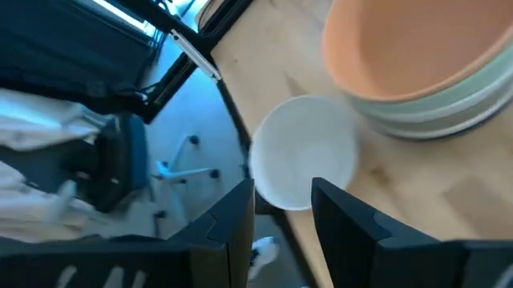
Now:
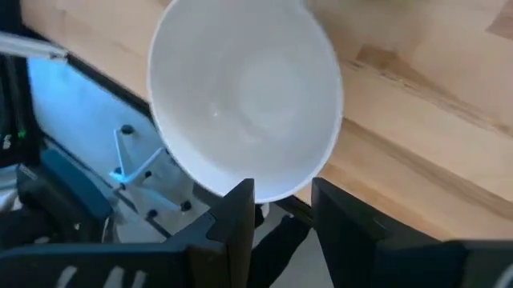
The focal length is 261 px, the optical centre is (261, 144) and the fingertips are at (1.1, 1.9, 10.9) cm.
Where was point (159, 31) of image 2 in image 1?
[282, 105]
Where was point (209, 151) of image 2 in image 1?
[268, 170]
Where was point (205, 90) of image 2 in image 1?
[286, 144]
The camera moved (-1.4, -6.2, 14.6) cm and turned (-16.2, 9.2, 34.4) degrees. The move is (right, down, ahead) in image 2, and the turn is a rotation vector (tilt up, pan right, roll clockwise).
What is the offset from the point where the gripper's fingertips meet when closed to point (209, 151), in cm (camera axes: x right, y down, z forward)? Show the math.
In image 1: (268, 170)
Lens distortion: small
Without the rotation = (268, 170) rotated by (16.2, -9.2, -34.4) degrees = (220, 104)
Shift in y = 104 − 151 = -47 px
Pixels from centre = 104 − 144 = -40 px
Depth = (focal length × move down − pixels from centre × move ahead) / shift = (261 × (-6.2) − (-40) × 14.6) / (-47) = (-1618.2 − (-584)) / (-47) = -1034.2 / (-47) = 22.0 cm
Right of the camera = (x − centre x) × depth / focal length = (209 − 261) × 22.0 / 261 = -4.4 cm
Down from the camera = (y − centre y) × depth / focal length = (151 − 144) × 22.0 / 261 = 0.6 cm
Offset = (right, down, depth) − fingertips = (-4.4, 0.6, 22.0) − (1.1, 1.9, 10.9) = (-5.5, -1.3, 11.1) cm
Between the fingers? no
